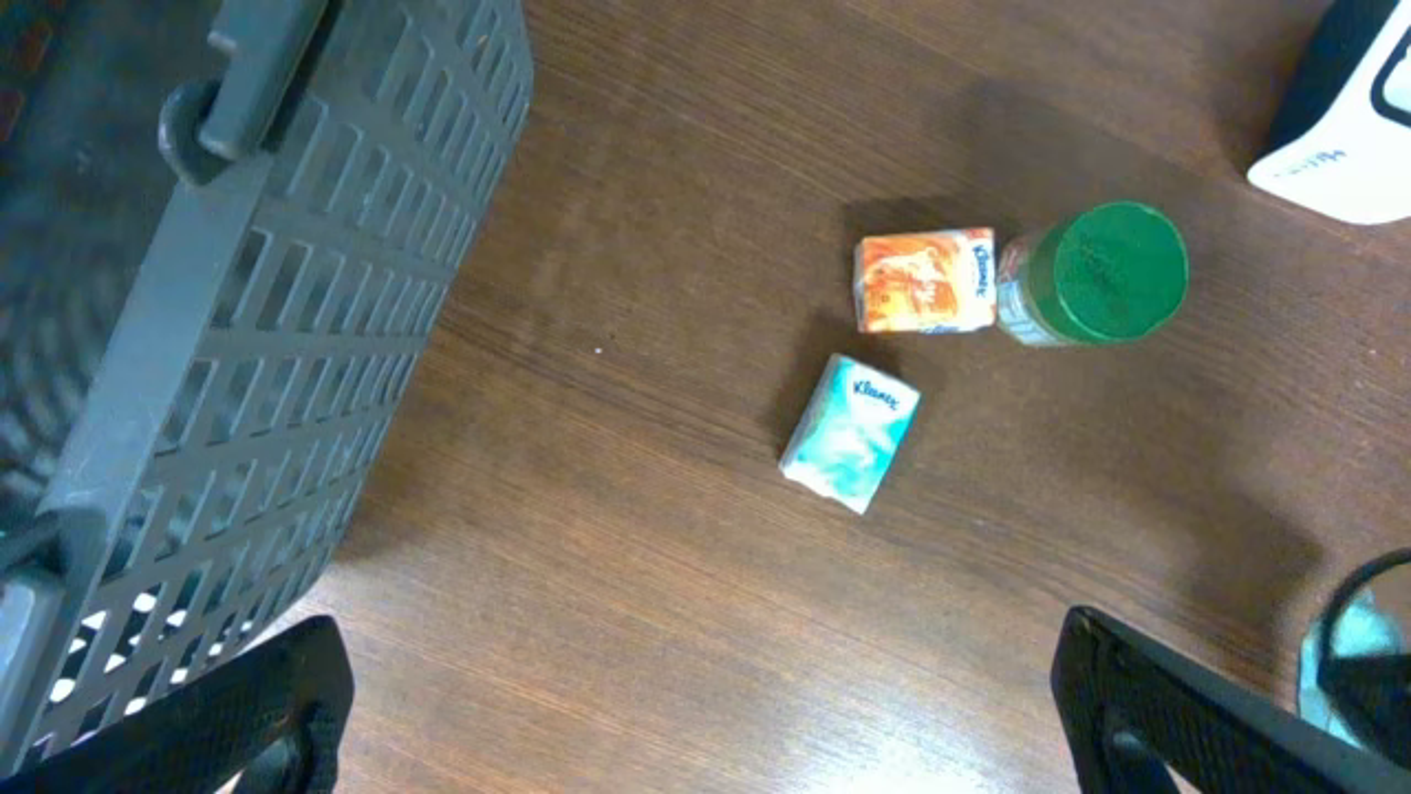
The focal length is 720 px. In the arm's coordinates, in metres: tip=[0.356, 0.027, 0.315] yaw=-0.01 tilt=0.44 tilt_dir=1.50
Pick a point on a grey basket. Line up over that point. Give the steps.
Grey basket: at (199, 484)
Spot straight below the gripper: (689, 449)
Error right in the picture ≈ -0.145 m
Error up in the picture ≈ 0.006 m, after correcting for the viewing angle (in raw pixels, the point is below the landing spot)
Picture right, in the arm's axes = (cos(yaw), sin(yaw)) = (cos(-0.01), sin(-0.01)) = (1.000, -0.010)
Picture up, in the arm's axes = (-sin(yaw), cos(yaw)) = (0.010, 1.000)
Move = error right × picture right + error up × picture up = -0.145 × (1.000, -0.010) + 0.006 × (0.010, 1.000) = (-0.145, 0.007) m
New position = tip + move = (0.356, 0.027) + (-0.145, 0.007) = (0.211, 0.034) m
Length of the move = √((-0.145)² + 0.007²) = 0.145 m
Already lined up (within 0.02 m)? 0.145 ≥ 0.02, so no
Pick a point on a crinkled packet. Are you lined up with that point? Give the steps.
Crinkled packet: at (854, 422)
Spot straight below the gripper: (689, 449)
Error right in the picture ≈ 0.089 m
Error up in the picture ≈ 0.018 m
Picture right, in the arm's axes = (cos(yaw), sin(yaw)) = (cos(-0.01), sin(-0.01)) = (1.000, -0.010)
Picture up, in the arm's axes = (-sin(yaw), cos(yaw)) = (0.010, 1.000)
Move = error right × picture right + error up × picture up = 0.089 × (1.000, -0.010) + 0.018 × (0.010, 1.000) = (0.089, 0.017) m
New position = tip + move = (0.356, 0.027) + (0.089, 0.017) = (0.445, 0.044) m
Length of the move = √(0.089² + 0.017²) = 0.091 m
Lined up (within 0.02 m)? 0.091 ≥ 0.02, so no
